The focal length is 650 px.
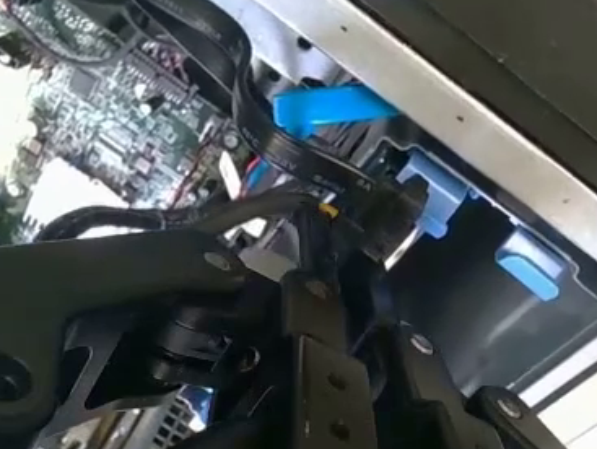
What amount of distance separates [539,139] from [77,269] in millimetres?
90

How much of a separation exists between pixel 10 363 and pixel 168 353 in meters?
0.037

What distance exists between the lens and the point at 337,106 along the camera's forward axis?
140 mm

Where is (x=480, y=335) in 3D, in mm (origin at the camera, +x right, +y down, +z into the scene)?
(59, 36, 205)

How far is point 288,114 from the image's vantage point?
5.62 inches

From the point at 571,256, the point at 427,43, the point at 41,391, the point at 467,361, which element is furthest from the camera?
the point at 467,361

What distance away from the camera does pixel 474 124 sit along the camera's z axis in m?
0.129

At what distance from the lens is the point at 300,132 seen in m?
0.144

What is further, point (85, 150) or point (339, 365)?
point (85, 150)

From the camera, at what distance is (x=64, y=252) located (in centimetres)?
9.6

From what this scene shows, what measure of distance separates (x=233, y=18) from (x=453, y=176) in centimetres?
6.3

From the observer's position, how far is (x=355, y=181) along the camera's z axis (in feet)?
0.416

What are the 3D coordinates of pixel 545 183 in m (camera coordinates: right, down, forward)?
(0.051, -0.008, 0.132)

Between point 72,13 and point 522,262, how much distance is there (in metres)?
0.238

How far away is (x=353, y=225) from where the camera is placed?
130mm

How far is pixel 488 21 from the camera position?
0.392 feet

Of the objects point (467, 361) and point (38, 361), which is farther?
point (467, 361)

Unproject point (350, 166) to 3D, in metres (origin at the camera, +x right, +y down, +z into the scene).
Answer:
(0.010, -0.011, 0.126)

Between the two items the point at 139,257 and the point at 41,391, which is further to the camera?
the point at 139,257

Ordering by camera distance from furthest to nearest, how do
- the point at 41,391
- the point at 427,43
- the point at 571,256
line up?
the point at 571,256, the point at 427,43, the point at 41,391

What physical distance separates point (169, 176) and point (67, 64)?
0.069m

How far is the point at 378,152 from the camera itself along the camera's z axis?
152 mm
